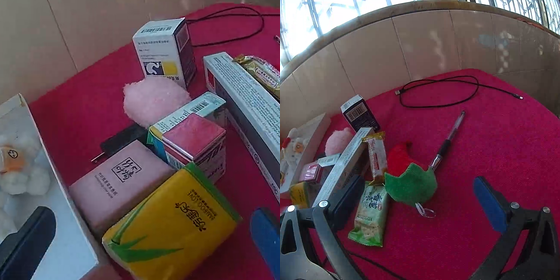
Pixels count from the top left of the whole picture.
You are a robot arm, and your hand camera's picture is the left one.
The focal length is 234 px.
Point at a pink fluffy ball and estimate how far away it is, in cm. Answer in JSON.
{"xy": [155, 101], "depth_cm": 21.1}
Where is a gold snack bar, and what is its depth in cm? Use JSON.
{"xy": [267, 78], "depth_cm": 21.2}
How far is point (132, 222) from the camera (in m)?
0.126
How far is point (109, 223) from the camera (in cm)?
15.4
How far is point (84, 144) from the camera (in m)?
0.255
